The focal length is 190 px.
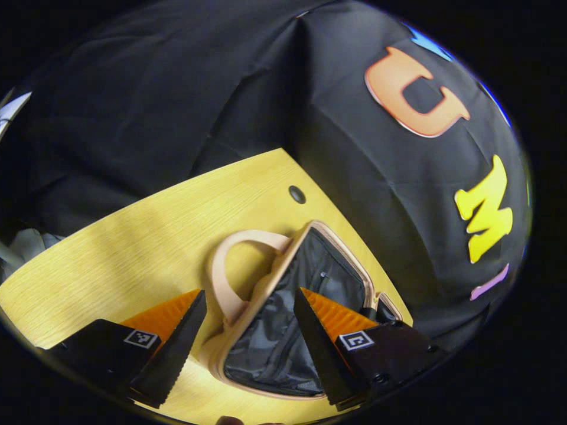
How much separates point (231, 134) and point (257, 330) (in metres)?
0.54

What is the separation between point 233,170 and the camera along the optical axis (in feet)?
0.98

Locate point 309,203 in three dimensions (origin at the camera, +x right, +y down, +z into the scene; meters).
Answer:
(0.061, -0.024, 0.428)

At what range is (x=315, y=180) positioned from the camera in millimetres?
508

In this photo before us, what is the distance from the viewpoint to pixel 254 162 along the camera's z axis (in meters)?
0.36

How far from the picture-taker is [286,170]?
17.12 inches

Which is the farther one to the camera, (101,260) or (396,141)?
(396,141)

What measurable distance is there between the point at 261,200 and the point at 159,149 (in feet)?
1.18

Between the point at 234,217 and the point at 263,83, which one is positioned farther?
the point at 263,83

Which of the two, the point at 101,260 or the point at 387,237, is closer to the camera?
the point at 101,260

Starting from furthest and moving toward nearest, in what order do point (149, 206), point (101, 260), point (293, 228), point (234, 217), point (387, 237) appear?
point (387, 237), point (293, 228), point (234, 217), point (149, 206), point (101, 260)

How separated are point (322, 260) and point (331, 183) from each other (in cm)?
29.9

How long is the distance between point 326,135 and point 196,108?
1.102ft

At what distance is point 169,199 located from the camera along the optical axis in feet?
0.62

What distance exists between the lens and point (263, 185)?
33.5 cm

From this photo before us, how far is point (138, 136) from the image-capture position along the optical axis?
0.33 metres

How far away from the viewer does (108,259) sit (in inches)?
4.27

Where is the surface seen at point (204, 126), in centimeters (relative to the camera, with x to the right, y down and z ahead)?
(-20.5, -26.7, 42.0)

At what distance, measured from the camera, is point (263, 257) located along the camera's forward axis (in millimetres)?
244

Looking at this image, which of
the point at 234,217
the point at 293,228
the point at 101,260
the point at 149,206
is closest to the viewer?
the point at 101,260

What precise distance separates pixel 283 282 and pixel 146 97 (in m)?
0.50

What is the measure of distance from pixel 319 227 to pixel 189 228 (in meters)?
0.18

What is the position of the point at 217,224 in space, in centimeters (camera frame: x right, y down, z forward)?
(-8.2, 1.6, 22.3)
